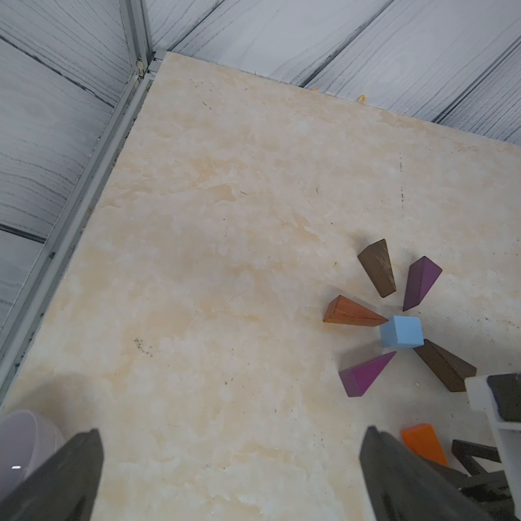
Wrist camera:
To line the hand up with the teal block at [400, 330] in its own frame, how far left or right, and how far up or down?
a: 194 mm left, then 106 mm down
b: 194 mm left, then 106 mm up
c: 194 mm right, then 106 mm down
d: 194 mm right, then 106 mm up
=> c
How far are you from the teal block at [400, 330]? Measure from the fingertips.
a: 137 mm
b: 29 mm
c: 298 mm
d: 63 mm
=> c
